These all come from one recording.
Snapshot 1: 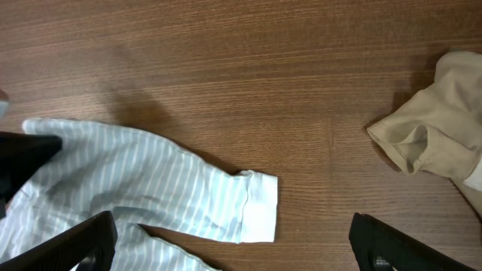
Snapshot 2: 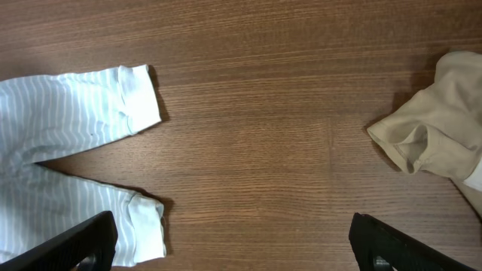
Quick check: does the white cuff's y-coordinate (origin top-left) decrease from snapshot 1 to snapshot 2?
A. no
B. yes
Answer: B. yes
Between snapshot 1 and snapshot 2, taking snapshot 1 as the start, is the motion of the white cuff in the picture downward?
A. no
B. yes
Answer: A. no
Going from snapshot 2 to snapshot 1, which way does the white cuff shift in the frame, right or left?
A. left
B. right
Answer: B. right
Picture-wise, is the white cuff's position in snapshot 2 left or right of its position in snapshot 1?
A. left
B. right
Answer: A. left
